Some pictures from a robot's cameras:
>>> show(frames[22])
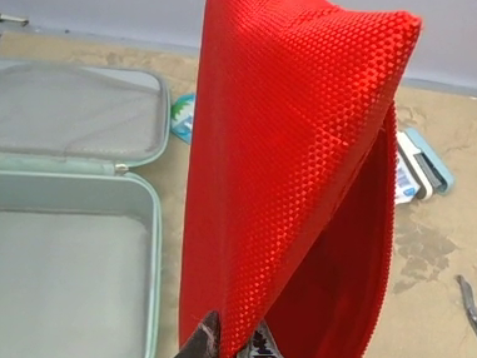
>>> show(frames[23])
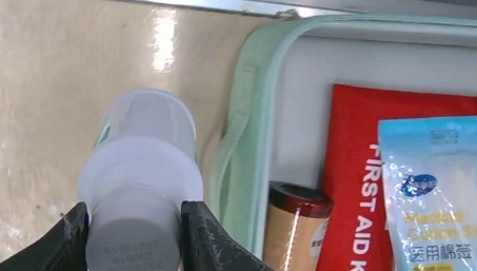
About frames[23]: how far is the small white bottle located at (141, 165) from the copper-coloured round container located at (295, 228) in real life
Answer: 0.178 meters
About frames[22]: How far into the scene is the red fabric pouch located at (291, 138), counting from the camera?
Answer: 0.103 meters
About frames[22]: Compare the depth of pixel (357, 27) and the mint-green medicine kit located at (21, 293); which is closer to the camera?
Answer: Pixel (357, 27)
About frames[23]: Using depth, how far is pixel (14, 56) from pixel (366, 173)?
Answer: 0.263 meters
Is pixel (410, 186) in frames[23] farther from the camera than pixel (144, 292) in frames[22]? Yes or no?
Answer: No
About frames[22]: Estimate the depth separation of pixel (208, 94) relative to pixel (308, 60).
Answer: 0.043 meters
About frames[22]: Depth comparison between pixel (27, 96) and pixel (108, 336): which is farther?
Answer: Pixel (27, 96)
